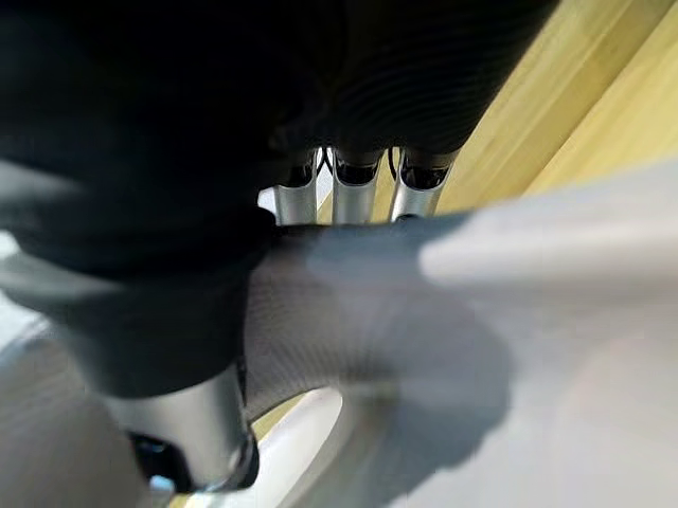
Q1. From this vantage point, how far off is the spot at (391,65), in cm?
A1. 5.2

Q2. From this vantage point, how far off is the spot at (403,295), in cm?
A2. 7.3

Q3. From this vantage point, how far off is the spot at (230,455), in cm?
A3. 7.3

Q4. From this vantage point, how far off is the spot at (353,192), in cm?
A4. 13.2

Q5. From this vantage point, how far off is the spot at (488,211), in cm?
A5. 7.5

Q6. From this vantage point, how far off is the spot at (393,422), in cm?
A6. 8.3

